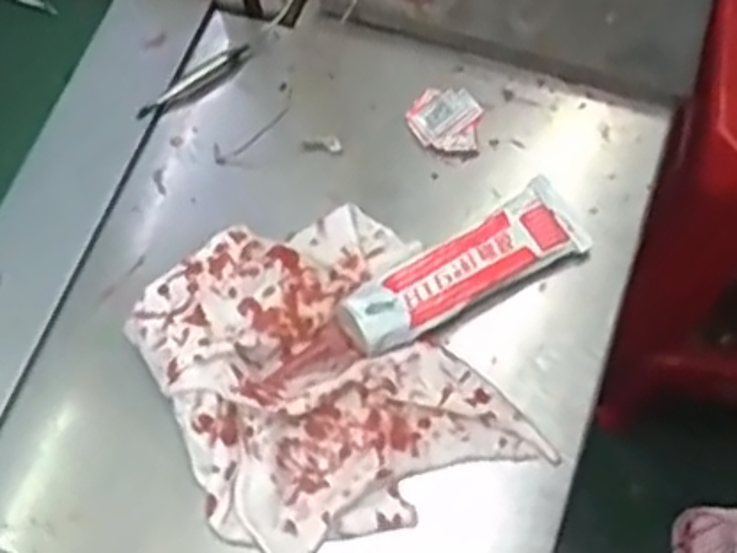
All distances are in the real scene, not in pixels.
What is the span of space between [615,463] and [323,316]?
31.10 inches

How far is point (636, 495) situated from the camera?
1.134m

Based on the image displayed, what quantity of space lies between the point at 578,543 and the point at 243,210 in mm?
830

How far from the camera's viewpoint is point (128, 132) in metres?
0.467

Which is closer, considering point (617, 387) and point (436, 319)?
point (436, 319)

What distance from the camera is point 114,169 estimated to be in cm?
46.0

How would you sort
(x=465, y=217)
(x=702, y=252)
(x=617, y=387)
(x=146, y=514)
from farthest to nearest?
(x=617, y=387) → (x=702, y=252) → (x=465, y=217) → (x=146, y=514)

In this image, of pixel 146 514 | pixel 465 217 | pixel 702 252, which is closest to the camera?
pixel 146 514

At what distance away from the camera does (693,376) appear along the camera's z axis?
1007 millimetres

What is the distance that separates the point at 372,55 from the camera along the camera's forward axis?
1.568 ft

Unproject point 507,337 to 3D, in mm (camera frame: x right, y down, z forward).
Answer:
(56, 25, 419)

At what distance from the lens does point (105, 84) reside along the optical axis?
1.590ft

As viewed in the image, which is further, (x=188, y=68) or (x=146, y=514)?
(x=188, y=68)

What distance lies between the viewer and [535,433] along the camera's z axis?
39.9 centimetres

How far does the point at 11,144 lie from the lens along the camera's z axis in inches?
18.70

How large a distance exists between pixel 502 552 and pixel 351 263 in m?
0.127

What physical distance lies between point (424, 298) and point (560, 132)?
10.9 centimetres

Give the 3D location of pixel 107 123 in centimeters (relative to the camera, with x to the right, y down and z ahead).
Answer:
(-12.0, -7.0, 47.2)

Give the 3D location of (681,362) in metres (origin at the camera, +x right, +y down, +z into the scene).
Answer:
(0.298, 0.082, 0.996)

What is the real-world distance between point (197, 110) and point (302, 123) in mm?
48

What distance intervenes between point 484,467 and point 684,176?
19.45 inches

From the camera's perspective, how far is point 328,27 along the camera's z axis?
485mm

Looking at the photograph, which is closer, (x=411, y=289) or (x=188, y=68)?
(x=411, y=289)
